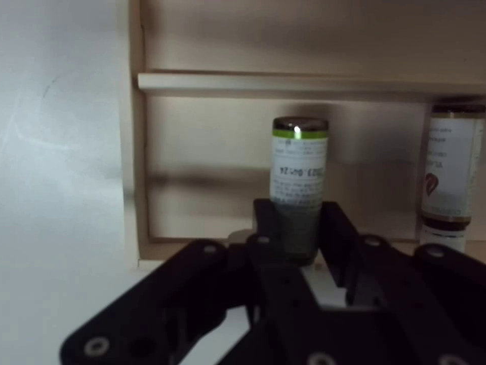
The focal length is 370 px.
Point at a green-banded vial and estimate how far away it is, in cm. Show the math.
Pixel: (299, 157)
Opposite edges: (269, 189), (322, 192)
Size in pixels = sqrt((322 - 269)**2 + (192 - 189)**2) = 53 px
Real size ~ 2.3 cm
Distance = focal length * real size / size in pixels = 370 * 2.3 / 53 = 16.1 cm
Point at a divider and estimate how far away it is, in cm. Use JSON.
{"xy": [310, 87], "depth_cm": 18.3}
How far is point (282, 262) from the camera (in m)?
0.108
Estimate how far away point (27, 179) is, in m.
0.197
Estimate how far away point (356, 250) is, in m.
0.123
